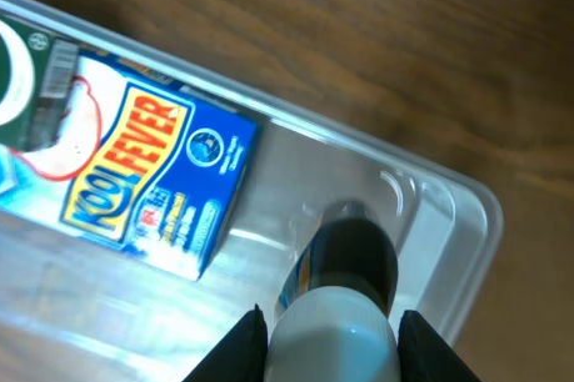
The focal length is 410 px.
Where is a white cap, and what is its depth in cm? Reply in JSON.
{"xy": [332, 370], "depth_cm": 7.9}
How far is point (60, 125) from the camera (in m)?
0.23
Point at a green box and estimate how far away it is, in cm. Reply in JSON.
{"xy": [6, 63], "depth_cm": 19.5}
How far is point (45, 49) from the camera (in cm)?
19.7
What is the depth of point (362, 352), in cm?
8.0
